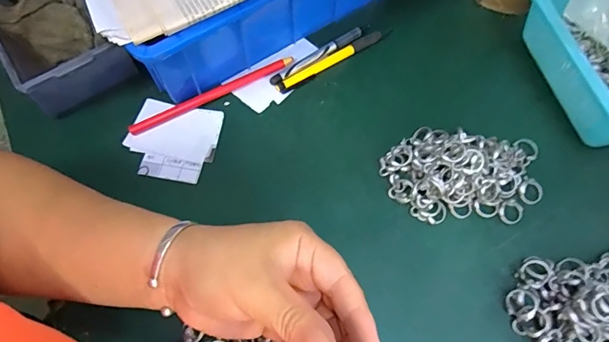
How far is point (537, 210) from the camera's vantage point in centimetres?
34.4

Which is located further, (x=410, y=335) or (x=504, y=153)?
(x=504, y=153)

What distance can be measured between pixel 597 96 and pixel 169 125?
37.2cm

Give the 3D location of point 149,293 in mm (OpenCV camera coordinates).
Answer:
(-91, 72, 235)

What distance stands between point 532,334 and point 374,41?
298 millimetres

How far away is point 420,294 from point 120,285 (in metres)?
0.221

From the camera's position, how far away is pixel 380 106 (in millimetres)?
391

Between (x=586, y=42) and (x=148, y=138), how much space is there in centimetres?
43.0

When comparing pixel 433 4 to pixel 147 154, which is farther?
pixel 433 4

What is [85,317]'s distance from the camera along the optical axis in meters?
0.306

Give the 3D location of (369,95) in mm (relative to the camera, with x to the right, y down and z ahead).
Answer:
(64, -74, 395)

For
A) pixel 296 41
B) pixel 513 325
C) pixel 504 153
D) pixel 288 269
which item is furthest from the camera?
pixel 296 41

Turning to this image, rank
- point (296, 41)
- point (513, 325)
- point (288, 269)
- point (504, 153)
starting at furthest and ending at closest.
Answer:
point (296, 41), point (504, 153), point (513, 325), point (288, 269)

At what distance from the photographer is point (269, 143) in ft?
1.214

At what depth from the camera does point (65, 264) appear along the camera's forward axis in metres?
0.240

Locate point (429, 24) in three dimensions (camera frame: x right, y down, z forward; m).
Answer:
(0.135, -0.159, 0.433)

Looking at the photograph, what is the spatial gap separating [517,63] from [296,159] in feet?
0.827

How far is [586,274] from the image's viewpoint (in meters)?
0.307

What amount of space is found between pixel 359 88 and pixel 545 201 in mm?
196

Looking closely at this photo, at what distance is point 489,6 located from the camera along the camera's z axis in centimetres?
43.2

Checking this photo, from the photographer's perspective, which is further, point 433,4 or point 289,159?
point 433,4

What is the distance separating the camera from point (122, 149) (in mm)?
366

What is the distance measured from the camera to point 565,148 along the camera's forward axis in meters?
0.368
